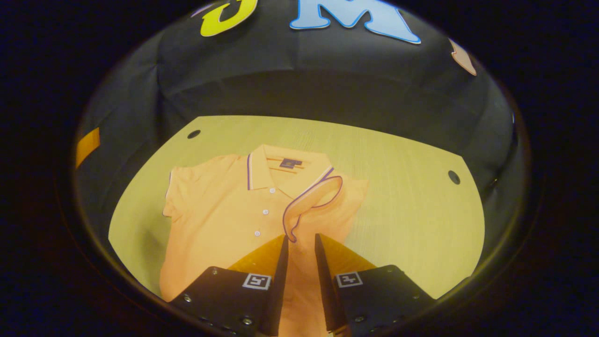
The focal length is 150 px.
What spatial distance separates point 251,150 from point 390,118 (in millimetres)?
427

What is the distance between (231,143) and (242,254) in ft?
1.109

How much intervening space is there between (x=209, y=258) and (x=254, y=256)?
0.503 feet

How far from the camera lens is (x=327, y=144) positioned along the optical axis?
1.237ft

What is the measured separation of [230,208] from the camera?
246 mm

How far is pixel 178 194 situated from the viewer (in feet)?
0.877

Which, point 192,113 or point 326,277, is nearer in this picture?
point 326,277

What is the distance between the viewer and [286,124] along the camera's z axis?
0.460 m

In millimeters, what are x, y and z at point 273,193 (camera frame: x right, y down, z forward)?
(-49, 43, 268)

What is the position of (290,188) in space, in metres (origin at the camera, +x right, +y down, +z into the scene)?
(-0.019, 0.034, 0.274)

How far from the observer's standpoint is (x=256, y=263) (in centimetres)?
8.8

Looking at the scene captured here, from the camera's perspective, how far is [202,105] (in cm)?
51.3

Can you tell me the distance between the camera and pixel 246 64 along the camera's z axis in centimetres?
36.0

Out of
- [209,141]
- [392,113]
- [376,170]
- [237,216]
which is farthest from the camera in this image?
[209,141]

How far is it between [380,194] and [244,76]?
570 millimetres

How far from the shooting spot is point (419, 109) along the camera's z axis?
0.313m

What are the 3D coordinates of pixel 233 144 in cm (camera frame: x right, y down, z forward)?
(-19.0, -9.0, 39.2)

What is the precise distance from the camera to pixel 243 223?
0.740 feet

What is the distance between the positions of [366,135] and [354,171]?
174 mm

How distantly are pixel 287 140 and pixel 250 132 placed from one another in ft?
0.425

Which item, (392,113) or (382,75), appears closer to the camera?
(382,75)

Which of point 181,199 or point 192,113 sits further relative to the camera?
point 192,113

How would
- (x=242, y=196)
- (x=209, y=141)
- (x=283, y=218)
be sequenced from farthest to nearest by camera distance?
(x=209, y=141) > (x=242, y=196) > (x=283, y=218)
